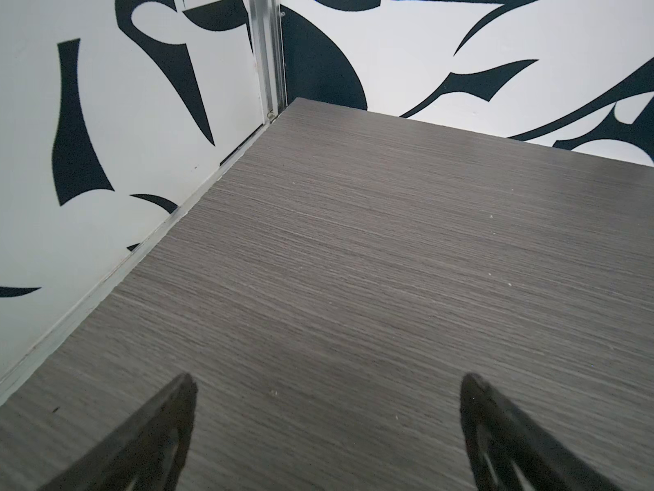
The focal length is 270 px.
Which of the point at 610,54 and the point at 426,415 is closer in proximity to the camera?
the point at 426,415

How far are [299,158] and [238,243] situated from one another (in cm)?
13.7

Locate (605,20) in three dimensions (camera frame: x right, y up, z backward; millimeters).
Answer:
(302, 229, -291)

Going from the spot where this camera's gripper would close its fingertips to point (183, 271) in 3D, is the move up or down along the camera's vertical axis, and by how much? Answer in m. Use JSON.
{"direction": "up", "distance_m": 0.028}

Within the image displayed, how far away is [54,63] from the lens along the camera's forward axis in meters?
0.200

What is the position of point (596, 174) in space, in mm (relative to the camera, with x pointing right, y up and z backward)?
(318, 78, -323)

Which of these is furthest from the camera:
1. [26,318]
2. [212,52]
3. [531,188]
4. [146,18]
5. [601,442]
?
[212,52]

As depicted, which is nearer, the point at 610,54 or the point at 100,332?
the point at 100,332

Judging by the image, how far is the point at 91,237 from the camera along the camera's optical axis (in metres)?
0.258

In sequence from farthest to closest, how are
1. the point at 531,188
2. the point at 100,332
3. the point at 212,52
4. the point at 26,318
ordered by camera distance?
the point at 212,52 → the point at 531,188 → the point at 26,318 → the point at 100,332

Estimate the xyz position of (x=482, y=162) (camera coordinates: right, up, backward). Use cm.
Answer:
(18.9, 9.5, -33.3)

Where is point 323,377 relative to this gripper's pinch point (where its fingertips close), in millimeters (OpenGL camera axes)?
(-1, -29, -77)

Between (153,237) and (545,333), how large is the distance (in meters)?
0.385

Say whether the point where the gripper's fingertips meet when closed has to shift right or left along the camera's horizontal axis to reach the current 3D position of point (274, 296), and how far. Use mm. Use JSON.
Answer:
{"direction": "left", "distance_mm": 38}

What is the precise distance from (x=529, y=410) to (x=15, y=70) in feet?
1.276

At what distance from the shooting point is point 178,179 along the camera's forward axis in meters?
0.337

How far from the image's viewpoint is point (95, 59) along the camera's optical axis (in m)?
0.224

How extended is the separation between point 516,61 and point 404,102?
5.59 inches

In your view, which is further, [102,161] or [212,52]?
[212,52]

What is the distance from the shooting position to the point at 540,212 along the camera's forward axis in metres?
0.278

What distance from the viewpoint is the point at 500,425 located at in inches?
2.97

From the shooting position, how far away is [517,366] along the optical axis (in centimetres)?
18.1

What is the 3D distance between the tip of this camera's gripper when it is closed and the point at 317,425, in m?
0.077

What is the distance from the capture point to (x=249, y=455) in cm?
14.8

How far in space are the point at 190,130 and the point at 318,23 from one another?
23.4 centimetres

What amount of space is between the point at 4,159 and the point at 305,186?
23.1 cm

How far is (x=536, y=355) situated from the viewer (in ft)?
0.609
